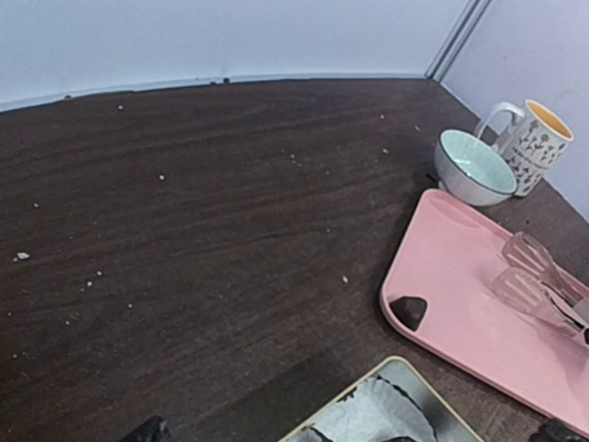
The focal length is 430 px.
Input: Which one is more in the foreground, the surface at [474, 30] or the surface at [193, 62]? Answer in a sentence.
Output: It looks like the surface at [193, 62] is nearer.
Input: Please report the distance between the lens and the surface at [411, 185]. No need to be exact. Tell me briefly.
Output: Approximately 489mm.
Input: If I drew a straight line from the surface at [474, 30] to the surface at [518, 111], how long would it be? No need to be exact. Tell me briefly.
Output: 343mm or so.
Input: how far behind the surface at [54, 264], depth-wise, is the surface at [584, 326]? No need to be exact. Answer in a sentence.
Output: It's 105mm farther away.
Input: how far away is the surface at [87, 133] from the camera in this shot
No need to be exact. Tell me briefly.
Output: 370mm or so.
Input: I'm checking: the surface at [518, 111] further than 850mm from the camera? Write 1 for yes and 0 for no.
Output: 0
